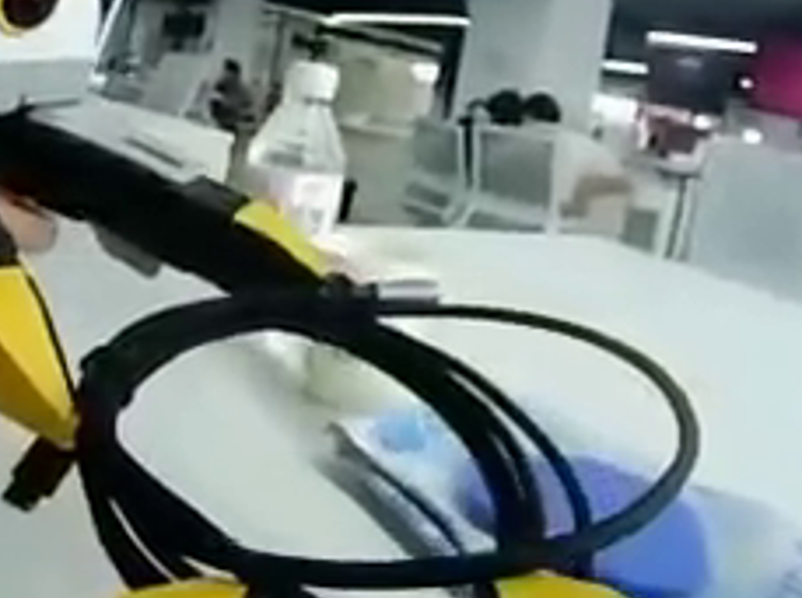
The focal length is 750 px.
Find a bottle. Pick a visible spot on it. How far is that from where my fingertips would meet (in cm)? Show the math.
Where the fingertips would meet: at (420, 548), depth ≈ 12.8 cm
Bottle: at (295, 162), depth ≈ 44.1 cm
Forward = object depth - fingertip depth = 44.1 - 12.8 = 31.3 cm
Right of the fingertips ≈ -4.9 cm
Down from the fingertips ≈ -10.5 cm
Total distance = sqrt(forward^2 + right^2 + down^2) = sqrt(31.3^2 + (-4.9)^2 + (-10.5)^2) = 33.4 cm
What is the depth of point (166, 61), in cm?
306.4
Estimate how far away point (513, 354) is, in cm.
54.8
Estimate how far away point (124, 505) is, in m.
0.135
